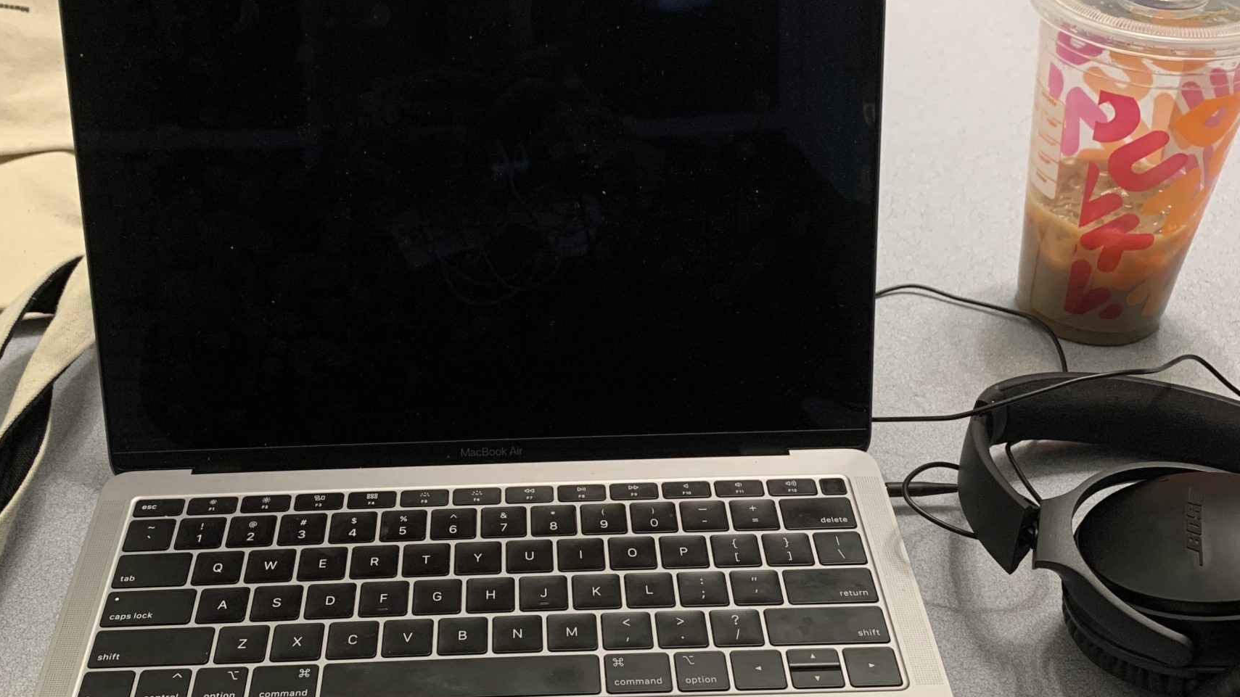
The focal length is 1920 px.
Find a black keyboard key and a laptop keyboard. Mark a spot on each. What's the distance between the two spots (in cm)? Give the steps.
Black keyboard key: at (462, 679), depth ≈ 64.6 cm
Laptop keyboard: at (486, 599), depth ≈ 66.7 cm
Difference across the image ≈ 2.5 cm
Depth difference = 66.7 − 64.6 = 2.1 cm
Straight-line distance = √(difference across the image² + depth difference²) = √(2.5² + 2.1²) = 3.3 cm
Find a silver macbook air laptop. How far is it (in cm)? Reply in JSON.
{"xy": [485, 471], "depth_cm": 70.8}
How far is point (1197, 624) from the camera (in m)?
0.627
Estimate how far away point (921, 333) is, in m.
0.802
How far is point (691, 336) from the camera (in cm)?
70.9
